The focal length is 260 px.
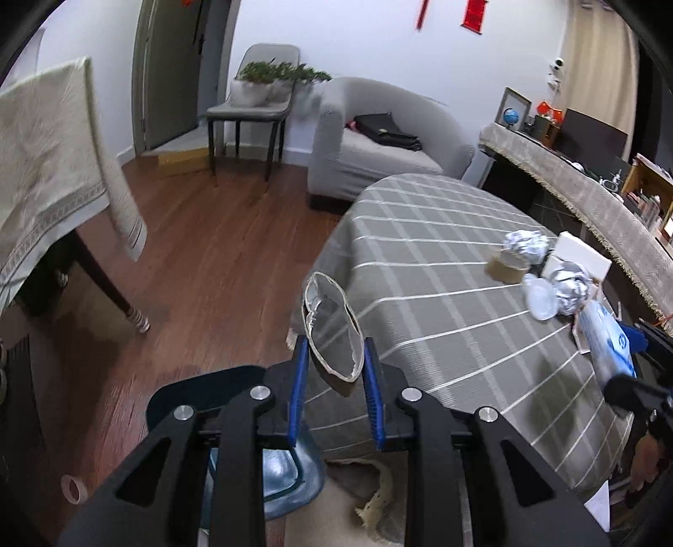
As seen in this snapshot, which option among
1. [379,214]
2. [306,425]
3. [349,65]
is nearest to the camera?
[379,214]

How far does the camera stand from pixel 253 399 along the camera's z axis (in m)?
0.074

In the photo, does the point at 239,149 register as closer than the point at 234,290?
No

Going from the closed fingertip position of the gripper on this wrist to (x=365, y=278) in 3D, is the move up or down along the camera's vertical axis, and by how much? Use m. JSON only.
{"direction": "up", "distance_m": 0.035}

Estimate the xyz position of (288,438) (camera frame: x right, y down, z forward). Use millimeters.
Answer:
(-13, 45, 62)

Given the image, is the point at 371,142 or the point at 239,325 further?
the point at 371,142

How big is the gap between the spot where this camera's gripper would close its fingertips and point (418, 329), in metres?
0.058

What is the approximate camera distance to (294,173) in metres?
1.487

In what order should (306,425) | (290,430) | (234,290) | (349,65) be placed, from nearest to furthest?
1. (290,430)
2. (306,425)
3. (234,290)
4. (349,65)

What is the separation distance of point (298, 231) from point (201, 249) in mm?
413

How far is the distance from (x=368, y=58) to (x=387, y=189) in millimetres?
1456

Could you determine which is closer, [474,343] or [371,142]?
[474,343]

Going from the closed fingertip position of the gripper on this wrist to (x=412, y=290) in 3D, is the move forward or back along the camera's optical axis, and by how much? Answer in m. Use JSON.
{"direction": "forward", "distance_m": 0.047}

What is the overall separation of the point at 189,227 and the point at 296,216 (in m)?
0.491

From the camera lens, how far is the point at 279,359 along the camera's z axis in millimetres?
671

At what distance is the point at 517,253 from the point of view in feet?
0.778

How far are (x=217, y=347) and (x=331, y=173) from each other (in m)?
0.818

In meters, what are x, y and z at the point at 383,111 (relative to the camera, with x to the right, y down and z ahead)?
(0.285, -0.971, 1.259)

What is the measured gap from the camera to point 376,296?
16.7cm

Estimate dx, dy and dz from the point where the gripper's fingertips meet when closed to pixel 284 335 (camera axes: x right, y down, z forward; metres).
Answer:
(-0.144, 0.129, 0.597)

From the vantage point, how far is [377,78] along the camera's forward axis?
1.203 metres

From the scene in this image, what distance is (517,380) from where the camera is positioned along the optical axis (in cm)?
13.6

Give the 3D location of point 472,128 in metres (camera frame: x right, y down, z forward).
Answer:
(0.930, -1.017, 1.353)

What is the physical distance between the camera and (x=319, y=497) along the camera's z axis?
1.404ft

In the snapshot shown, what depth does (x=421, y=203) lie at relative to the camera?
0.293 m

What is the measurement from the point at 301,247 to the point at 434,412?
97.2 cm

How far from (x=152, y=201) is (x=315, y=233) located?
907 millimetres
